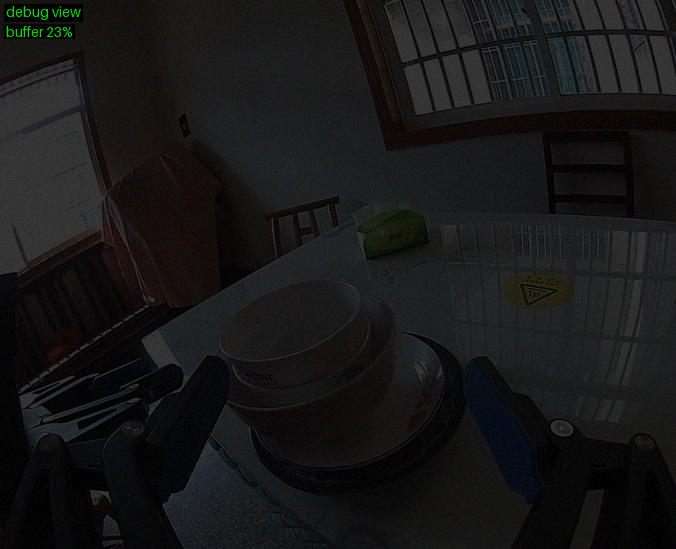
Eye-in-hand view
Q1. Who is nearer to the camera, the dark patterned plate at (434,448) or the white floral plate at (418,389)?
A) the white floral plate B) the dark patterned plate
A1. B)

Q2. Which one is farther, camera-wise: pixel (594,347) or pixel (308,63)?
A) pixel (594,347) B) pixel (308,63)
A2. B)

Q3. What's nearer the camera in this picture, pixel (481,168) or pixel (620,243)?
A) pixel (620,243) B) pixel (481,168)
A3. A)

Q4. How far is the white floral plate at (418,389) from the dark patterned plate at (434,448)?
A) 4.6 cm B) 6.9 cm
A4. B)

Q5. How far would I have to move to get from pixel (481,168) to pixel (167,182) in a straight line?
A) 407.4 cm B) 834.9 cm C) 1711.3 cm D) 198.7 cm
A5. D)

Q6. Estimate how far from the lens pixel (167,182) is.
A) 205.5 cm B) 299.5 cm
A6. A)

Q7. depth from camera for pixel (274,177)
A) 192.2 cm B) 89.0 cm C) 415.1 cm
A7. A)

